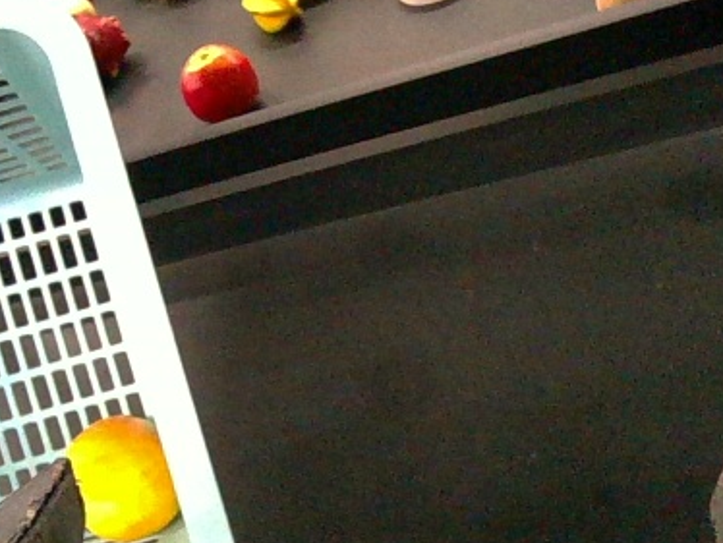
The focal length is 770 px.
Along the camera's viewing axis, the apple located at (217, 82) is 93.6 cm out.
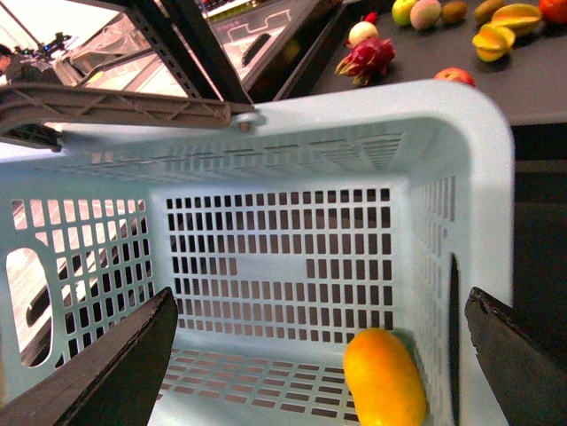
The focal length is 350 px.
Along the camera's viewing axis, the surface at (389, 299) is 38.1 cm out.
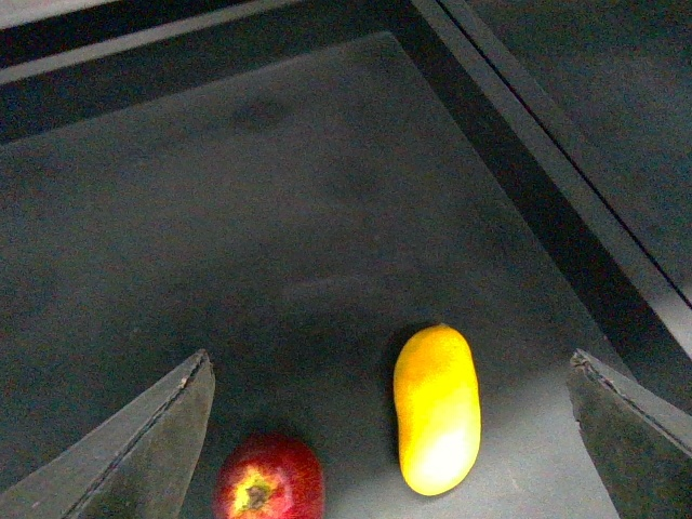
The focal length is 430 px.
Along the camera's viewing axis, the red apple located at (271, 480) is 26.5 cm out.
